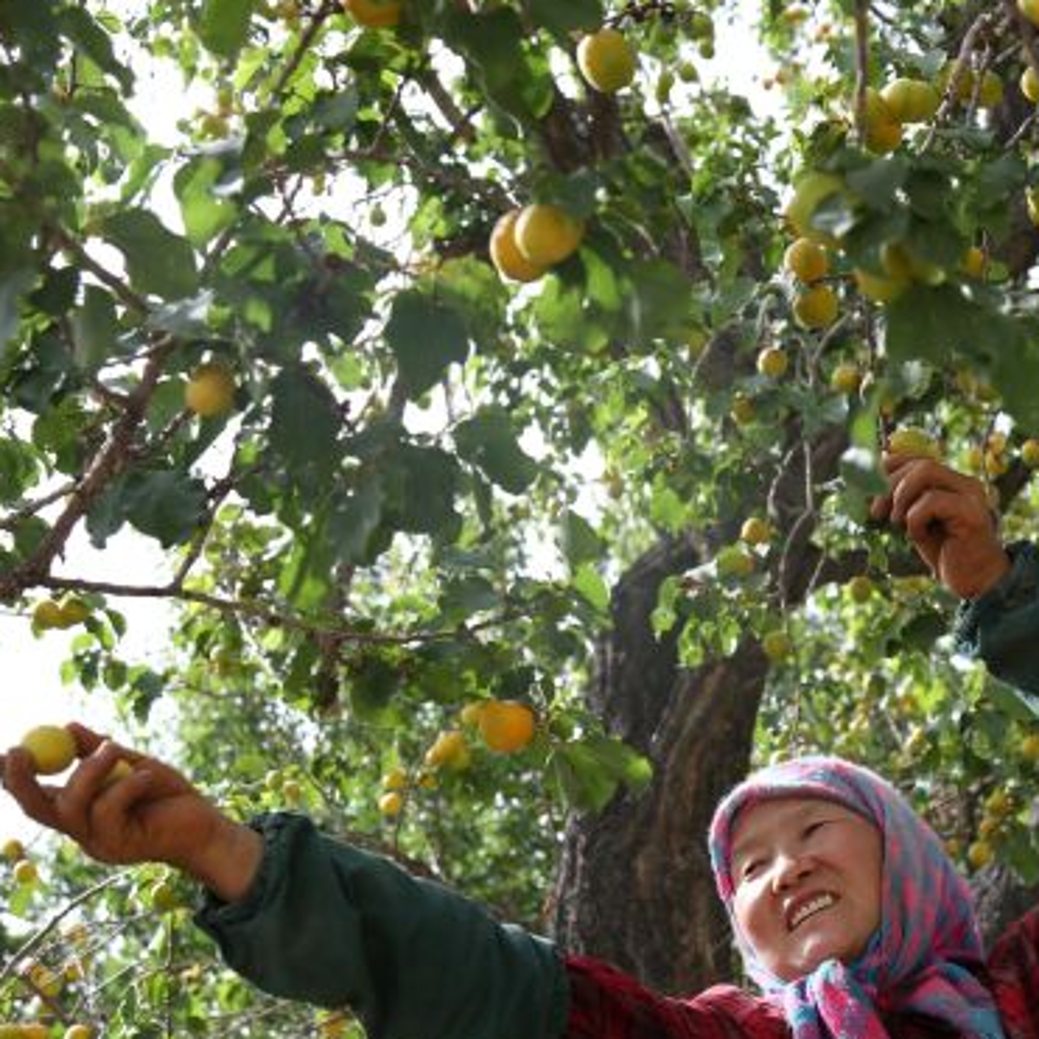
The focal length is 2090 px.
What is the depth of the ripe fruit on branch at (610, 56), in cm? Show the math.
Edge pixels: (606, 27), (606, 93)
Physical span ≈ 6.1 cm
Apparent span = 93 - 27 = 66 px
Depth = focal length · physical span / apparent span = 2090 · 6.1 / 66 = 193.2 cm
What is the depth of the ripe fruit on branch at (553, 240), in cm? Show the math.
Edge pixels: (514, 236), (583, 236)
Physical span ≈ 5.0 cm
Apparent span = 583 - 514 = 69 px
Depth = focal length · physical span / apparent span = 2090 · 5.0 / 69 = 151.4 cm
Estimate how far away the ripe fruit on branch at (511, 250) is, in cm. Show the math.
Edge pixels: (502, 215), (535, 281)
Physical span ≈ 5.6 cm
Apparent span = √((535 - 502)² + (281 - 215)²) = 74 px
Depth = focal length · physical span / apparent span = 2090 · 5.6 / 74 = 158.2 cm
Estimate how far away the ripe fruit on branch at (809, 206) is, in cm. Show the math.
Edge pixels: (829, 173), (795, 233)
Physical span ≈ 4.9 cm
Apparent span = √((829 - 795)² + (233 - 173)²) = 69 px
Depth = focal length · physical span / apparent span = 2090 · 4.9 / 69 = 148.4 cm
